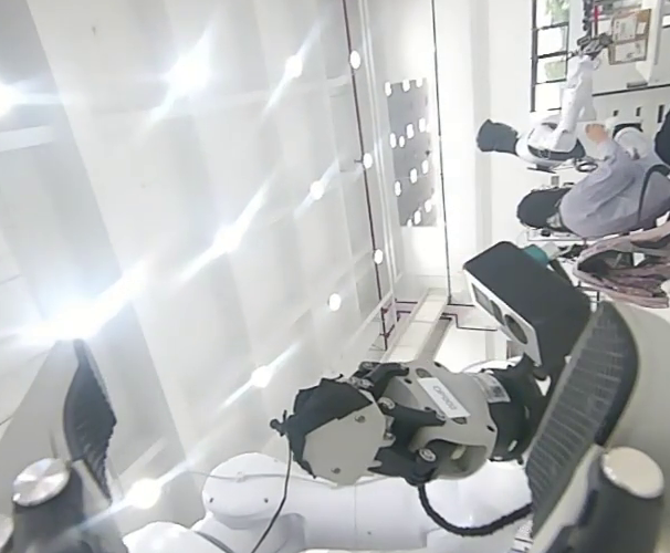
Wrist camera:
**is the spot at (650, 265) nearer to camera compared to the spot at (499, 24)
[a] No
[b] Yes**
b

**Does the gap between the lens and the spot at (375, 163) exceed 2000 cm?
[a] No
[b] Yes**
a

**340 cm — is the spot at (451, 155) closer than that to the camera?
[a] No
[b] Yes**
a

**Next, the distance between the spot at (451, 155) and the spot at (240, 350).
[a] 198 cm
[b] 427 cm**
b

